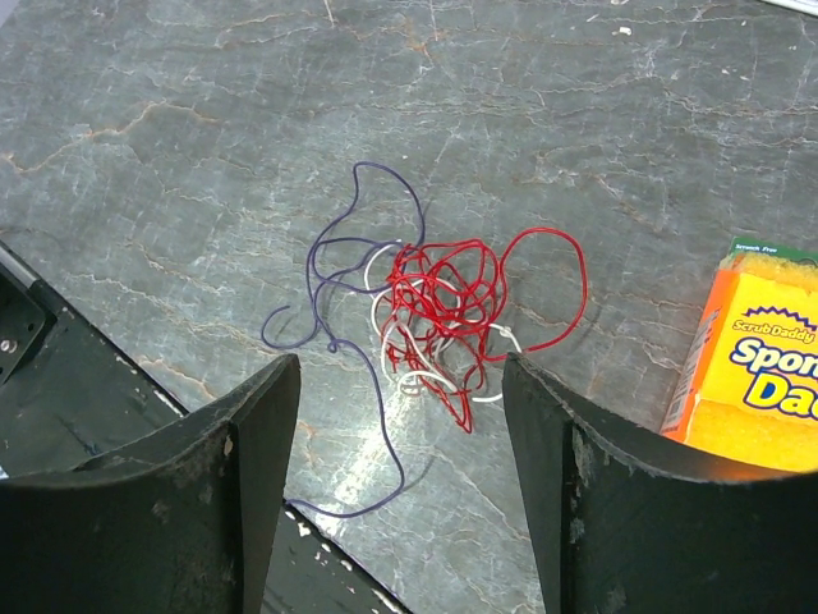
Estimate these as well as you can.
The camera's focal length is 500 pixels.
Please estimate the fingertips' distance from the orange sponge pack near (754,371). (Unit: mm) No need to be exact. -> 131 mm
